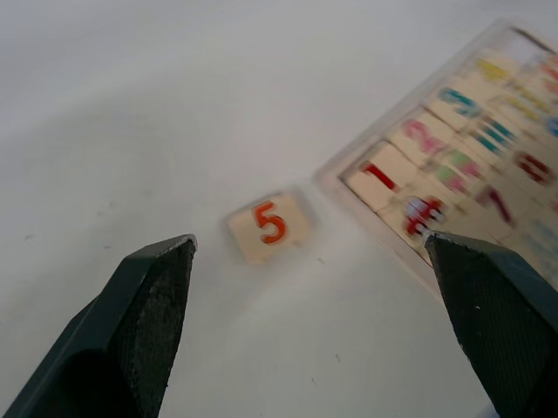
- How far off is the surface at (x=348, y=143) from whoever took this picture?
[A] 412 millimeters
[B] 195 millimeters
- [B] 195 millimeters
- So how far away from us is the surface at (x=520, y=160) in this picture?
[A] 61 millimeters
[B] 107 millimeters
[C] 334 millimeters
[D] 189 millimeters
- [D] 189 millimeters
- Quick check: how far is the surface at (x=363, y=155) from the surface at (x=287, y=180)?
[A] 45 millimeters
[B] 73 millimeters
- [A] 45 millimeters
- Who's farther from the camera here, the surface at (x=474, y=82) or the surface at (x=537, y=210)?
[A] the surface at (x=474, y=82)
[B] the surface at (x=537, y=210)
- [A] the surface at (x=474, y=82)
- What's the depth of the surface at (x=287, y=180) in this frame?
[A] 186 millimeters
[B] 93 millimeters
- [A] 186 millimeters
